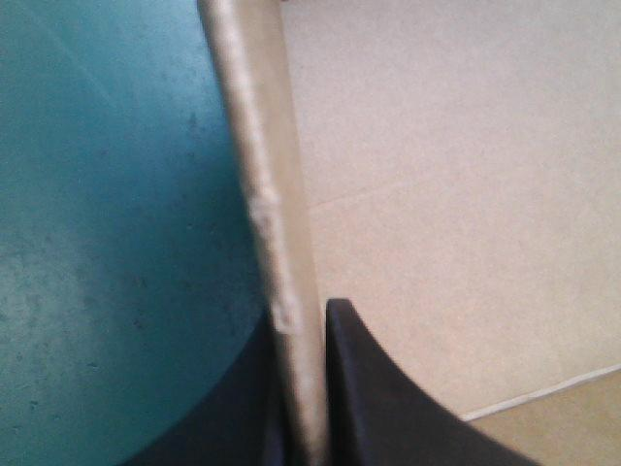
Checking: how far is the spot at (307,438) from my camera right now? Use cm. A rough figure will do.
about 9 cm
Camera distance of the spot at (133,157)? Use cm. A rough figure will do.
about 20 cm
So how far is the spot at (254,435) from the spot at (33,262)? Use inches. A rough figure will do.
about 7 in
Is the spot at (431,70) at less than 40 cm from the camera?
yes
